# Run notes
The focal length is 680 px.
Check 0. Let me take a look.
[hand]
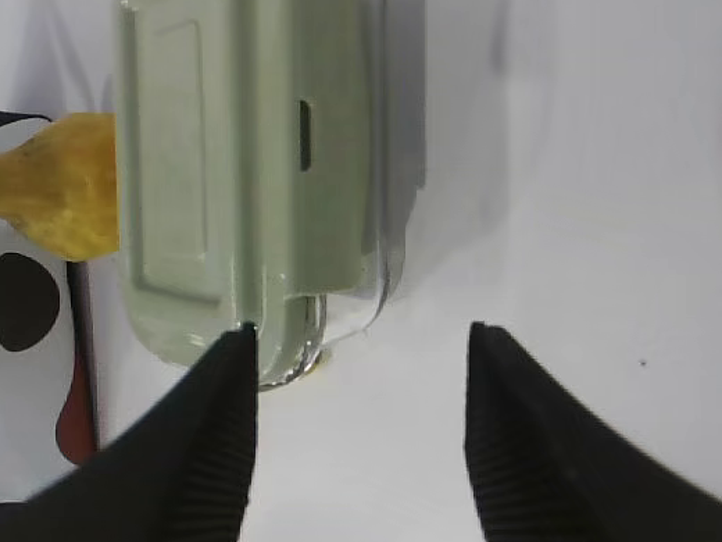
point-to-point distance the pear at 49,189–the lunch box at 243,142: 16.1 cm.
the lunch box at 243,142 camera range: 18.2 cm.
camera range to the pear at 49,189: 30.2 cm.
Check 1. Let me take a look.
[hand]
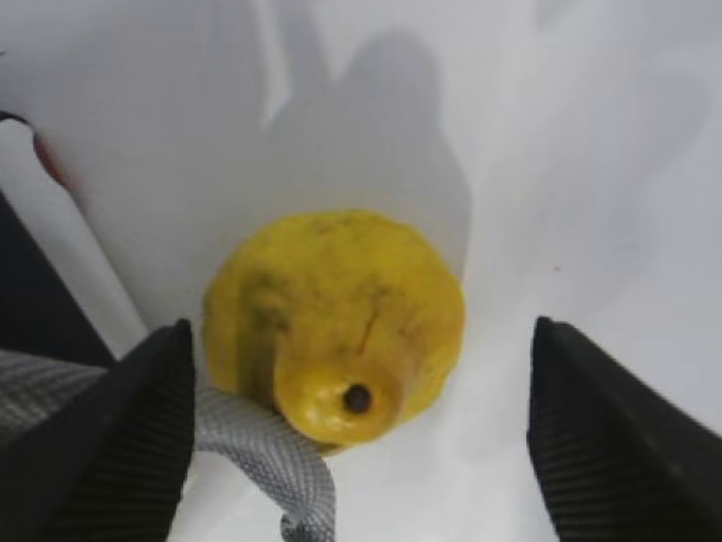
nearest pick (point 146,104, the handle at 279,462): The handle at 279,462.
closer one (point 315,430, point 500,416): Point 315,430.
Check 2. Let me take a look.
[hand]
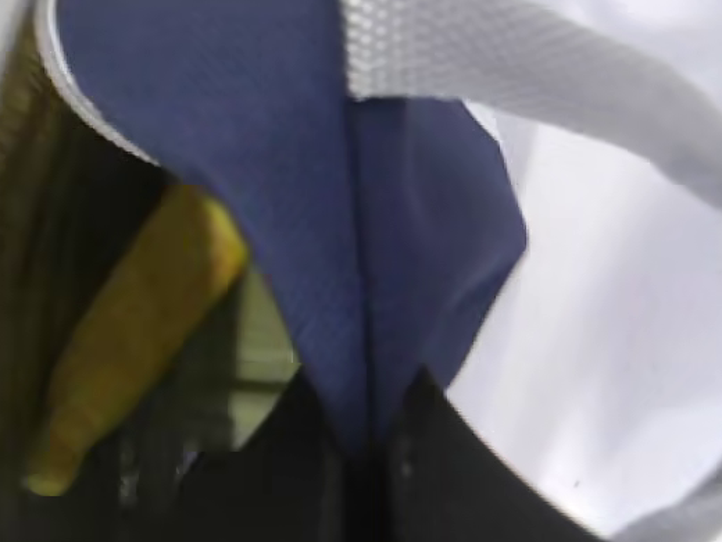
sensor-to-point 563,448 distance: 32.7 cm.
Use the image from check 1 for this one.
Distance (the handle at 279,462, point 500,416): 11.3 cm.
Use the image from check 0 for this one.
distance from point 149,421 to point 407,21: 16.9 cm.
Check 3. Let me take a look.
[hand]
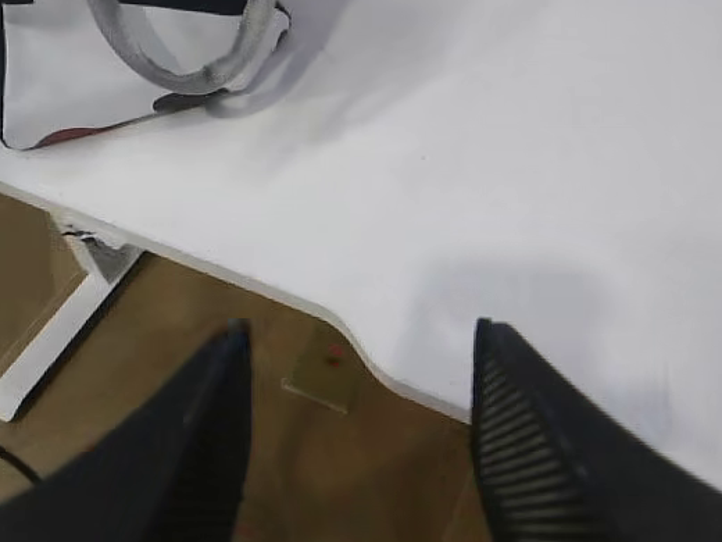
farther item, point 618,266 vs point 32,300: Point 32,300.
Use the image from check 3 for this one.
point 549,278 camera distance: 39.6 cm.
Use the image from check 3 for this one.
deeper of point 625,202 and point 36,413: Point 36,413.
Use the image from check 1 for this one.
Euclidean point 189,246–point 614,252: 14.5 cm.
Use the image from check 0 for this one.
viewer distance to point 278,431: 29.0 cm.
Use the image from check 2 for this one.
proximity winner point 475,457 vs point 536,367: Point 475,457.
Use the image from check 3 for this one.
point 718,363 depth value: 36.3 cm.
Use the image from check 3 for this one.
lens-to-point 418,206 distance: 43.1 cm.
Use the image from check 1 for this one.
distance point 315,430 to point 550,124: 12.0 cm.
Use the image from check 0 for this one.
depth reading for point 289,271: 18.0 cm.
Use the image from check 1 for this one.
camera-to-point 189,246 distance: 24.6 cm.
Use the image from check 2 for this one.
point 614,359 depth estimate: 31.8 cm.
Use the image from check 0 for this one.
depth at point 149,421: 8.7 cm.
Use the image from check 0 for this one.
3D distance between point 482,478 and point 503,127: 11.4 cm.
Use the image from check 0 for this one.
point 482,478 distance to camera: 10.9 cm.
